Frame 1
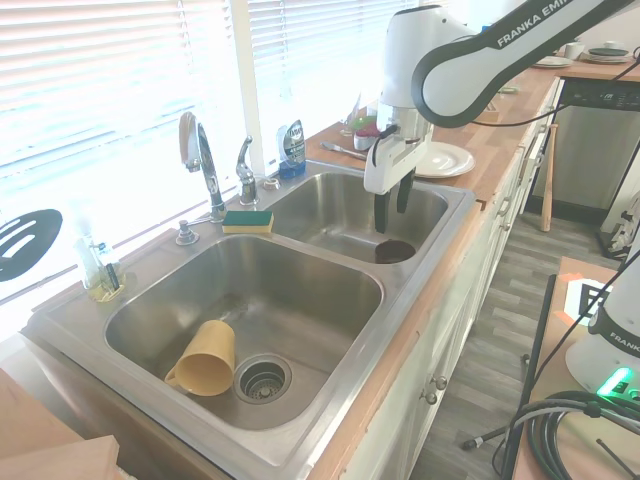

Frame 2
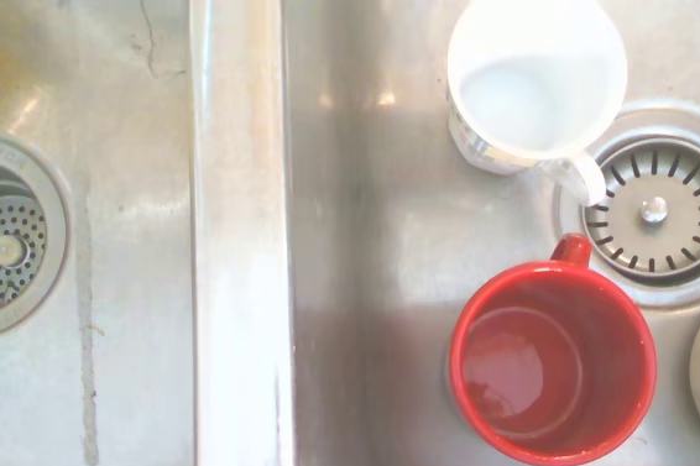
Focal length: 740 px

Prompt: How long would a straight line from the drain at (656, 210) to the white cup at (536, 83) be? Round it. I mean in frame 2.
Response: approx. 10 centimetres

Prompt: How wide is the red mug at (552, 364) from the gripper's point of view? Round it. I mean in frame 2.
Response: approx. 9 centimetres

